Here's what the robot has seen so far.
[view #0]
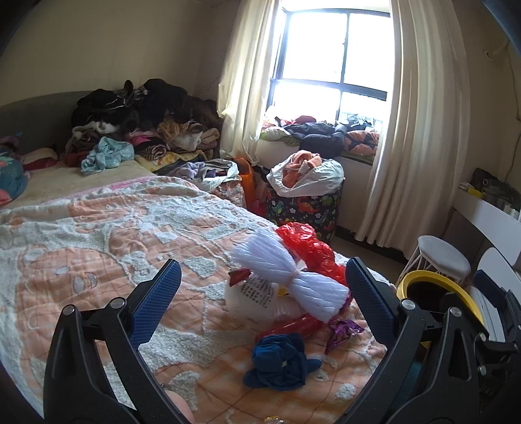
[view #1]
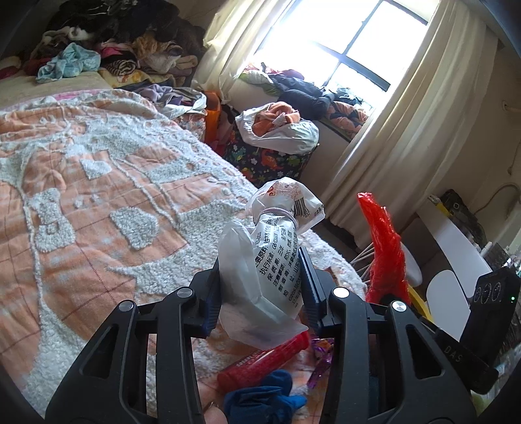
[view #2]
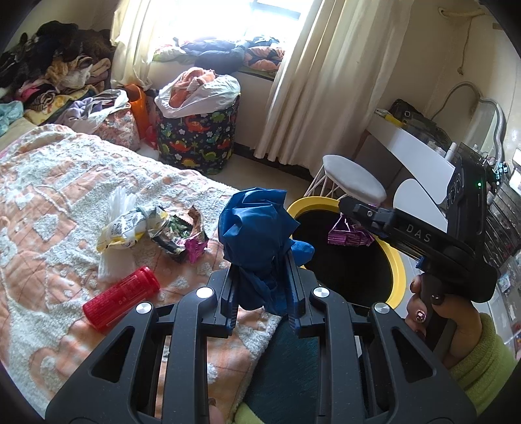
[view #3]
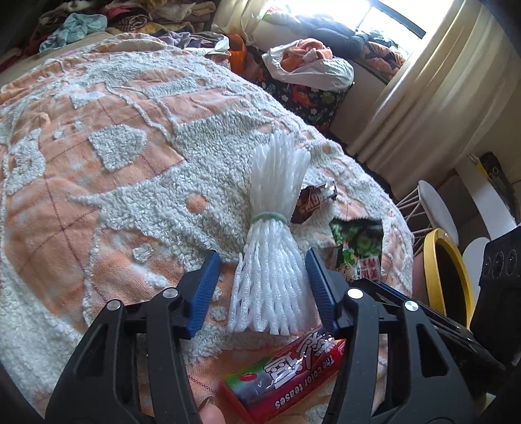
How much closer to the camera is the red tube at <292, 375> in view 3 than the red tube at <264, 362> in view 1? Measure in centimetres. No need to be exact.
6 centimeters

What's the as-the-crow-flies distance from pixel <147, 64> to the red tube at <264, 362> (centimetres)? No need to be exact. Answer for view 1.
approx. 168 centimeters

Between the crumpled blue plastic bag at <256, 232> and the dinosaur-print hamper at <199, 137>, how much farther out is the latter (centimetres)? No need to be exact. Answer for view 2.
approx. 96 centimeters

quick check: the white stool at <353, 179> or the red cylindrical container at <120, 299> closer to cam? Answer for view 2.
the red cylindrical container

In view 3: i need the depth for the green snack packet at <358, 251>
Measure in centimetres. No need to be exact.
approx. 14 centimeters

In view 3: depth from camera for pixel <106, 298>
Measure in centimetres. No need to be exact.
approx. 7 centimeters

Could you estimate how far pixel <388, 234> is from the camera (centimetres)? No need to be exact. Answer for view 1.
approx. 15 centimeters

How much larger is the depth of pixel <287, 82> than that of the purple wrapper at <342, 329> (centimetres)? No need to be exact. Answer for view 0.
approx. 200 centimeters

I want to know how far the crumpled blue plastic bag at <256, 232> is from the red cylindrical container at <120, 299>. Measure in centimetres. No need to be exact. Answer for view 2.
approx. 17 centimeters

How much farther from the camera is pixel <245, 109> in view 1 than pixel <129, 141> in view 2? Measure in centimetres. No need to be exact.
42 centimeters

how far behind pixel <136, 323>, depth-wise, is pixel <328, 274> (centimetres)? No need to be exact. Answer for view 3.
approx. 3 centimeters

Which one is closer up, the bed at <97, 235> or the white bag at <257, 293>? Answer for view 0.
the white bag

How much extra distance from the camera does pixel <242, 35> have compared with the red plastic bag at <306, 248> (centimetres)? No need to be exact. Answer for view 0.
approx. 118 centimeters

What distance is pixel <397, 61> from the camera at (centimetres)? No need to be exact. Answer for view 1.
approx. 132 centimeters

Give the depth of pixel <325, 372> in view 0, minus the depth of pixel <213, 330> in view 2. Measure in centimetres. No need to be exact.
11 centimeters

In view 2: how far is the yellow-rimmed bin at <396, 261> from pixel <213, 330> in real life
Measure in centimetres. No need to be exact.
approx. 41 centimeters

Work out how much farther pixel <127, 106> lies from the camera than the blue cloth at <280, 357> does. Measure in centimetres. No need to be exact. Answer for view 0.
approx. 105 centimeters

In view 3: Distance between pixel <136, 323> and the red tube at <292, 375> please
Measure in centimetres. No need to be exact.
approx. 7 centimeters

